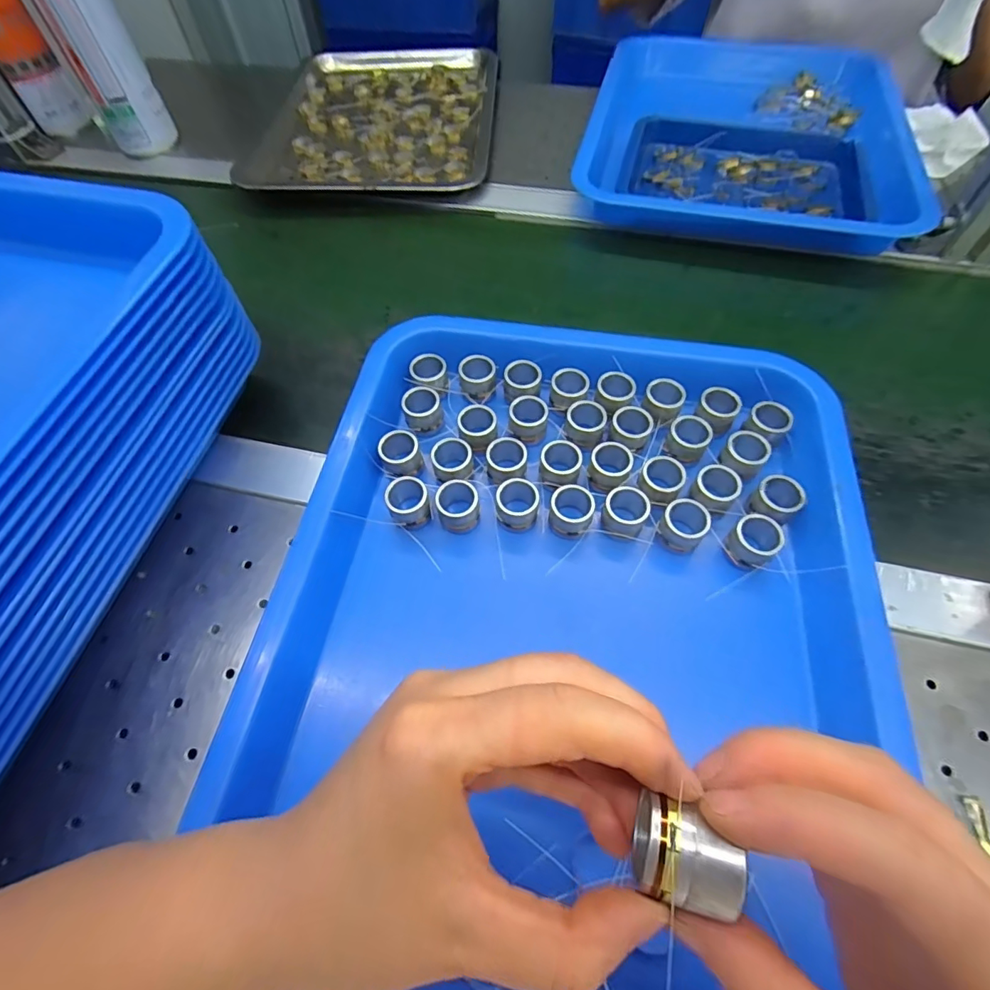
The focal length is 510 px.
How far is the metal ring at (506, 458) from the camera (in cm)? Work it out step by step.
Opposite edges: (496, 439), (496, 486)
Real span ~ 2.9 cm
Apparent span = 486 - 439 = 47 px
Distance = focal length * real span / apparent span = 510 * 2.9 / 47 = 31.5 cm
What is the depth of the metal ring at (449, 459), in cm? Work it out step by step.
Opposite edges: (452, 437), (452, 479)
Real span ~ 2.6 cm
Apparent span = 479 - 437 = 42 px
Distance = focal length * real span / apparent span = 510 * 2.6 / 42 = 31.6 cm
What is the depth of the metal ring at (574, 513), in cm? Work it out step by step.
Opposite edges: (571, 484), (571, 536)
Real span ~ 3.1 cm
Apparent span = 536 - 484 = 52 px
Distance = focal length * real span / apparent span = 510 * 3.1 / 52 = 30.4 cm
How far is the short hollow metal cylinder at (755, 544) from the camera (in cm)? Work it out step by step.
Opposite edges: (724, 540), (785, 540)
Real span ~ 3.4 cm
Apparent span = 785 - 724 = 61 px
Distance = focal length * real span / apparent span = 510 * 3.4 / 61 = 28.4 cm
